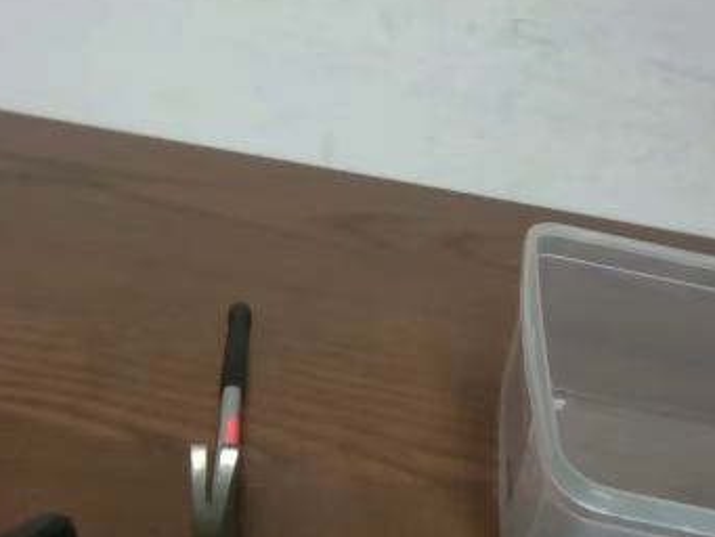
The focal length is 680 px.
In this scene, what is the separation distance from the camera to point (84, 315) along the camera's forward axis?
387 mm

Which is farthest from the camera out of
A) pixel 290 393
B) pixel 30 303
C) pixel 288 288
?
pixel 288 288

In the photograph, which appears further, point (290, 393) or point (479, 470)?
point (290, 393)

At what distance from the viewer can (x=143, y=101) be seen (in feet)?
1.95

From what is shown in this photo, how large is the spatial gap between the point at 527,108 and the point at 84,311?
0.37m

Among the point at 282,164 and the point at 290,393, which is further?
the point at 282,164

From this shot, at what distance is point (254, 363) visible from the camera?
37.1 cm

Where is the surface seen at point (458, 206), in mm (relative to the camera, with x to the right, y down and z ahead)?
(87, -53, 583)

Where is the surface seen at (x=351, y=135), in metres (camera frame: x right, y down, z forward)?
(-0.004, -0.112, 0.587)

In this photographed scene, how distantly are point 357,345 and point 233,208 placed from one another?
0.580 ft

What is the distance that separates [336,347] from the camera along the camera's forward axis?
39.2 centimetres

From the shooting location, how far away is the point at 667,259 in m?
0.32

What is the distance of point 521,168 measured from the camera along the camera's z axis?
0.58 meters

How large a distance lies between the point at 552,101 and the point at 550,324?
267 mm

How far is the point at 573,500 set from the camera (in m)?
0.20

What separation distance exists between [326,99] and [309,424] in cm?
32.0

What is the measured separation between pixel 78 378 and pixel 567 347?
0.25 metres

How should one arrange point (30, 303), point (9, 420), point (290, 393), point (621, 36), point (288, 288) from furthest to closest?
point (621, 36), point (288, 288), point (30, 303), point (290, 393), point (9, 420)

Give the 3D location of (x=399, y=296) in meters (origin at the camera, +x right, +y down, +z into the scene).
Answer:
(0.029, 0.019, 0.449)

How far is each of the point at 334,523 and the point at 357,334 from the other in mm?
138

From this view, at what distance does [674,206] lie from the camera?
0.58 m

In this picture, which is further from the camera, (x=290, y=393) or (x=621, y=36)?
(x=621, y=36)

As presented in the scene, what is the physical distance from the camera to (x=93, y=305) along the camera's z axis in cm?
39.6
